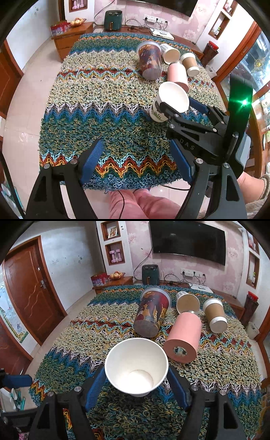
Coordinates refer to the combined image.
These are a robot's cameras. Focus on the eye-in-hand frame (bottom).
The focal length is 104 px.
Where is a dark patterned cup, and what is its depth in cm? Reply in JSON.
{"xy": [152, 312], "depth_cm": 20.7}
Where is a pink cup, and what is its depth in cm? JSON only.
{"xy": [185, 335], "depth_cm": 15.8}
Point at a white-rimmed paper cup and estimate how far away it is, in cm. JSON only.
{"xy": [187, 303], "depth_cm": 25.3}
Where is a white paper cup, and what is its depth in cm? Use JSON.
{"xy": [136, 369], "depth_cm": 16.4}
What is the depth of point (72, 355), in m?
0.242
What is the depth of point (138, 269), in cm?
135.3
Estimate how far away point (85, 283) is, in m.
2.137
